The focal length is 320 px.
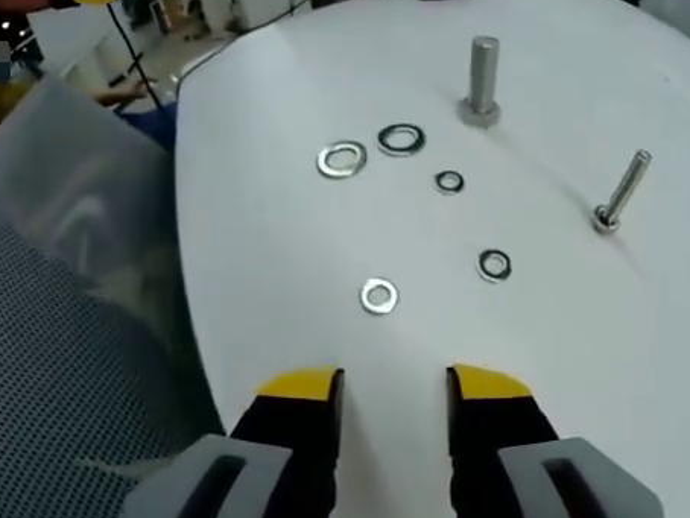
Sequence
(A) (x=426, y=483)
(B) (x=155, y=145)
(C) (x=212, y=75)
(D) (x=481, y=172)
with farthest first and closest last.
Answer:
(C) (x=212, y=75) → (B) (x=155, y=145) → (D) (x=481, y=172) → (A) (x=426, y=483)

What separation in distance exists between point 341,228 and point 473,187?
8.3cm

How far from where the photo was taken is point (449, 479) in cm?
10.8

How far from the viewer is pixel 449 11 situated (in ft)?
1.154

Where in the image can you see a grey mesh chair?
(49, 357)

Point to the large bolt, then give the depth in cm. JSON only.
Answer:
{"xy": [482, 79], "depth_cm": 17.8}

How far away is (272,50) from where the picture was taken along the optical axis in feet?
1.151

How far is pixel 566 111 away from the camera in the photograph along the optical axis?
20.2cm

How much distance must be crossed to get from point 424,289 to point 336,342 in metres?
0.050

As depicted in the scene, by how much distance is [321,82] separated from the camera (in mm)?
275

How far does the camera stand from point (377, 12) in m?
0.376

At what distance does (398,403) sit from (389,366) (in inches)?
0.69

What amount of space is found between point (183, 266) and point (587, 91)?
37.3cm

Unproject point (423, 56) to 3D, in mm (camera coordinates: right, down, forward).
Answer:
(77, -206, 275)

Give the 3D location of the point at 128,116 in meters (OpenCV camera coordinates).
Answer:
(-0.627, -0.376, 0.693)

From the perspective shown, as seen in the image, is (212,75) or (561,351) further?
(212,75)

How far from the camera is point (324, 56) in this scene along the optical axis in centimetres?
30.8

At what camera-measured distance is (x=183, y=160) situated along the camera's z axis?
254mm

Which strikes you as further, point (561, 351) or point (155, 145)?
point (155, 145)
